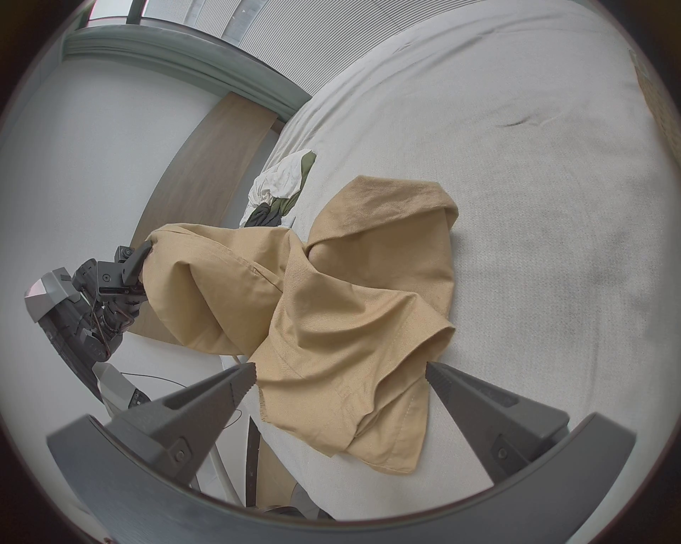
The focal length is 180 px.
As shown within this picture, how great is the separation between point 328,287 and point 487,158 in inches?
6.96

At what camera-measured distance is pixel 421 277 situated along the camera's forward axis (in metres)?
0.124

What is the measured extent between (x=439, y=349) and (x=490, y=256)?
0.247 feet

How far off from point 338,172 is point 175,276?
0.285 m

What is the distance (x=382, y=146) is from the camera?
22.8 cm

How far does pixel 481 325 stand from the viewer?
103mm

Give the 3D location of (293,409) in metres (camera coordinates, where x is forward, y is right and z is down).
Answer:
(0.121, -0.036, 0.106)

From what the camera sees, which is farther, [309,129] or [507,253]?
[309,129]

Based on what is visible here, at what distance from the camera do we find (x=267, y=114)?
955 mm

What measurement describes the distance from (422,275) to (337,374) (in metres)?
0.094

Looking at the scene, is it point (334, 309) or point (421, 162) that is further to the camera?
point (421, 162)

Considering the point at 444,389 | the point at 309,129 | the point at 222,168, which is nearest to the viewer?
the point at 444,389

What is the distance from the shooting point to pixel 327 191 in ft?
0.996

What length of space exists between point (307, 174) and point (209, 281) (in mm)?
359

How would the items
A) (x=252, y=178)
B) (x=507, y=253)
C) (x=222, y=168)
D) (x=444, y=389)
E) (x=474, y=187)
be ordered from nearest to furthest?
(x=444, y=389) < (x=507, y=253) < (x=474, y=187) < (x=222, y=168) < (x=252, y=178)

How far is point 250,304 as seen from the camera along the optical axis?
159mm

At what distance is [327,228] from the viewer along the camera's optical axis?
0.438 ft

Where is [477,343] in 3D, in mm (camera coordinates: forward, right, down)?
(102, 92, 47)

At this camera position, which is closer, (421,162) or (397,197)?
(397,197)

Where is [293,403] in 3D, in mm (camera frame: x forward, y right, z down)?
(124, -37, 102)

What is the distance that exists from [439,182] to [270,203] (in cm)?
44.5

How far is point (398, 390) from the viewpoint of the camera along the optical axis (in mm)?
100

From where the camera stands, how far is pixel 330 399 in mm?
117
